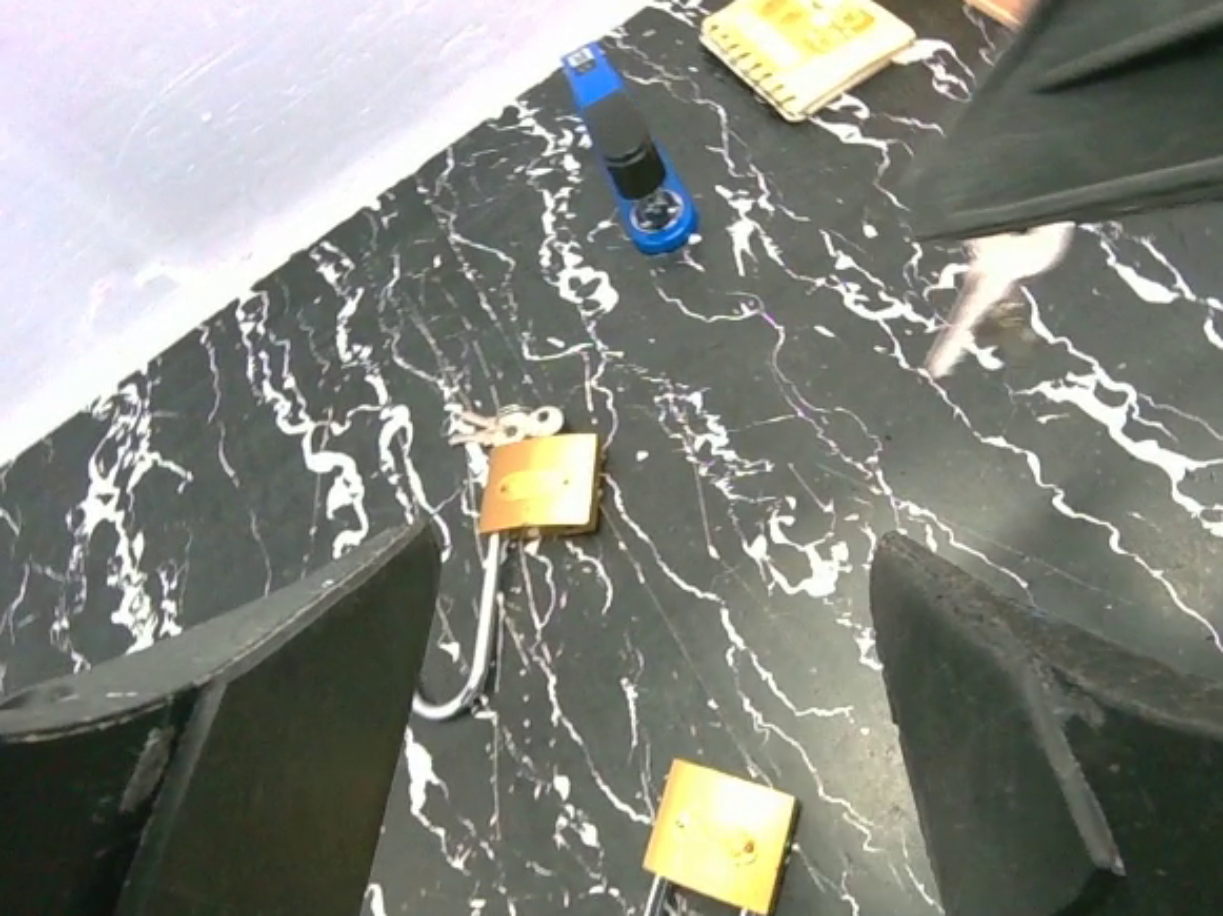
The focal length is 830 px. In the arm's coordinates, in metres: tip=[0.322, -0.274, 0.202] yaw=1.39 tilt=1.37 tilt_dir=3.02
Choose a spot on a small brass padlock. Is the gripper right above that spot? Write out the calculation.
Small brass padlock: pixel (539, 491)
Spot straight below the gripper: (808, 725)
Gap right in the picture ≈ -0.112 m
Gap up in the picture ≈ 0.106 m
Picture right, in the arm's axes = (cos(yaw), sin(yaw)) = (cos(1.39), sin(1.39)) = (0.180, 0.984)
Picture up, in the arm's axes = (-sin(yaw), cos(yaw)) = (-0.984, 0.180)
Move = gap right × picture right + gap up × picture up = -0.112 × (0.180, 0.984) + 0.106 × (-0.984, 0.180) = (-0.124, -0.091) m
New position = tip + move = (0.322, -0.274) + (-0.124, -0.091) = (0.198, -0.365) m
Distance to move = √((-0.124)² + (-0.091)²) = 0.154 m
Lined up (within 0.02 m)? 0.154 ≥ 0.02, so no
